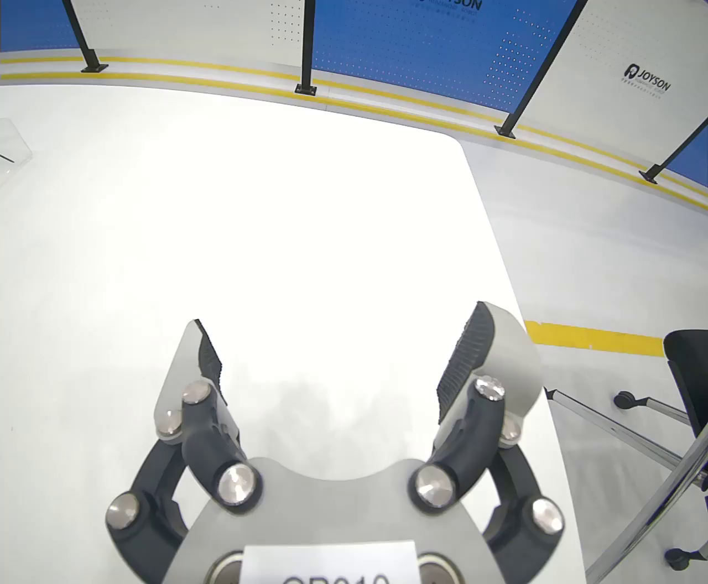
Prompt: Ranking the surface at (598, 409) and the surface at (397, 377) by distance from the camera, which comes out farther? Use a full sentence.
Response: Looking at the surface at (598, 409) and the surface at (397, 377), the one further back is the surface at (598, 409).

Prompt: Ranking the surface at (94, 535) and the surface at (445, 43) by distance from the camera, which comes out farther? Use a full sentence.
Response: Looking at the surface at (94, 535) and the surface at (445, 43), the one further back is the surface at (445, 43).

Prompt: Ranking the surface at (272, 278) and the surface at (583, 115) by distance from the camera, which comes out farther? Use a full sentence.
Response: Looking at the surface at (272, 278) and the surface at (583, 115), the one further back is the surface at (583, 115).

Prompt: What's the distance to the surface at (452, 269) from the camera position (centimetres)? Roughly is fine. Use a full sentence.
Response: From the viewpoint of this photo, the surface at (452, 269) is 26 centimetres away.

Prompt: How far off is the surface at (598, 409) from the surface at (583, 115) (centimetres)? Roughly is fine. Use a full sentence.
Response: The surface at (583, 115) and the surface at (598, 409) sit about 211 centimetres from each other.

